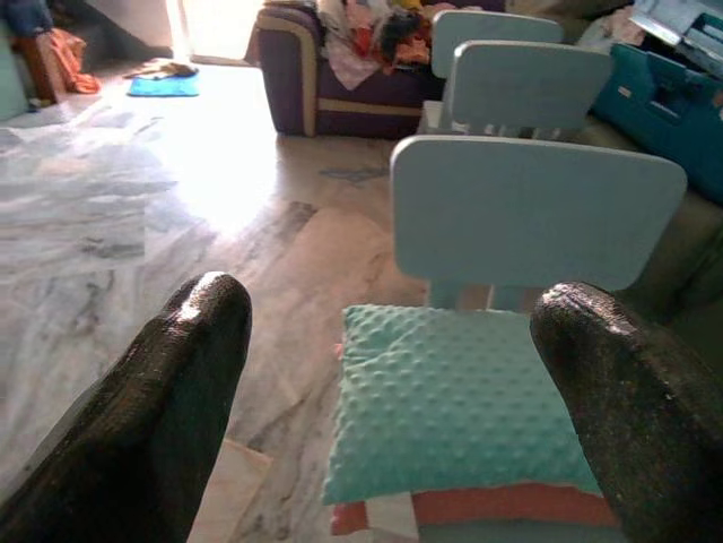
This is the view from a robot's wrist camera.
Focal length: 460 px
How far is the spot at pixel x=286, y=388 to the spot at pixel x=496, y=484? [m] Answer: 0.63
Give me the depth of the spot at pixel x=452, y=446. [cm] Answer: 46
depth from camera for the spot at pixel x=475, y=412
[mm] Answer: 469
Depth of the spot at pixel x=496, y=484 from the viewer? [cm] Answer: 46
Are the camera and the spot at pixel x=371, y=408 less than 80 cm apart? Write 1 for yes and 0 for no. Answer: 1
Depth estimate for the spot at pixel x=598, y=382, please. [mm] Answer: 80
